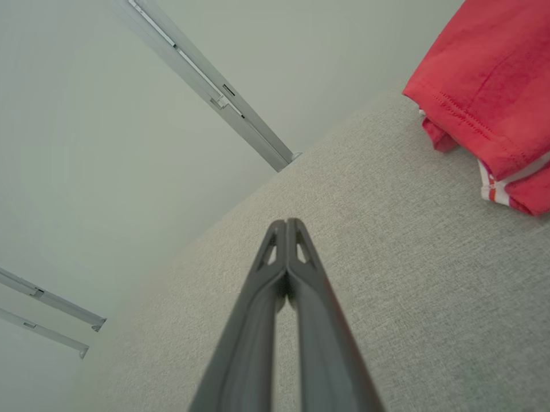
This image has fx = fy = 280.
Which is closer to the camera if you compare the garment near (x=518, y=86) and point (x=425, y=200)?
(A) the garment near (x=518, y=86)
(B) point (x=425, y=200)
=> A
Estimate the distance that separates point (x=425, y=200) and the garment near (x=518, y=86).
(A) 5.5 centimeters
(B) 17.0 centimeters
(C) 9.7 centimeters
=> C
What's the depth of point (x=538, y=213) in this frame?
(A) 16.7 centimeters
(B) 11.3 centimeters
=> A
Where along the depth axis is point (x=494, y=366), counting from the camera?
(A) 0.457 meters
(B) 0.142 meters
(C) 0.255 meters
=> B
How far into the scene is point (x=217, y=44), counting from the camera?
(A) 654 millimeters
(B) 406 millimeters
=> A
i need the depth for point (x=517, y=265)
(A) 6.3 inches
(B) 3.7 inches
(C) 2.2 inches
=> A
